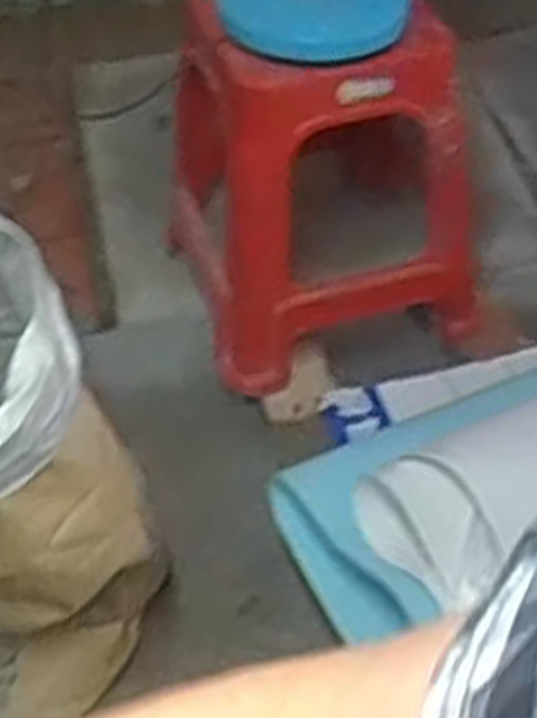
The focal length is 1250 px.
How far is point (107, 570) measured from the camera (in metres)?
1.289

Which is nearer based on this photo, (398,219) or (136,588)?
(136,588)

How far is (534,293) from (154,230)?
0.635 metres

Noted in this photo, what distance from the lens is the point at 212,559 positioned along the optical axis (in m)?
1.787

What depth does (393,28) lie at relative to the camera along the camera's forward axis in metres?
1.536

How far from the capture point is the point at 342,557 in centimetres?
138.9

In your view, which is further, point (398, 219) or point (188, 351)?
point (398, 219)

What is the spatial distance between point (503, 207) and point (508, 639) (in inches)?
75.92

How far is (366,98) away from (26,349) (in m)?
0.666

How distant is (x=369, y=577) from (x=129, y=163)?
1.129 meters

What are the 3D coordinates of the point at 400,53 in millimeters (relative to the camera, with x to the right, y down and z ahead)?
(170, -390, 1564)

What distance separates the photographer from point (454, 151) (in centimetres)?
165.4

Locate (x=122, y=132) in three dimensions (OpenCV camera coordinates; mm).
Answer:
(-265, -406, 2218)

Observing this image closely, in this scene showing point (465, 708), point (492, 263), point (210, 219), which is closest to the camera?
point (465, 708)

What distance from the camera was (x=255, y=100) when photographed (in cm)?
150.9

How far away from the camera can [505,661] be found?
26.5 centimetres

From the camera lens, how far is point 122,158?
2.262 m

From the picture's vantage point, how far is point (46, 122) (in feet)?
7.360

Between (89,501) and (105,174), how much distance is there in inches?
46.28

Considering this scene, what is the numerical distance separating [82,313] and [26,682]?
646 millimetres

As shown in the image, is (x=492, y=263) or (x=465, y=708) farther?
(x=492, y=263)

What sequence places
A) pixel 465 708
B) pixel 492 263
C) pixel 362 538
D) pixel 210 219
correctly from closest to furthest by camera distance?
pixel 465 708
pixel 362 538
pixel 210 219
pixel 492 263

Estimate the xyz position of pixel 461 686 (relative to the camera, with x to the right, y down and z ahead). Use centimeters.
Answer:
(4.0, 6.6, 27.2)
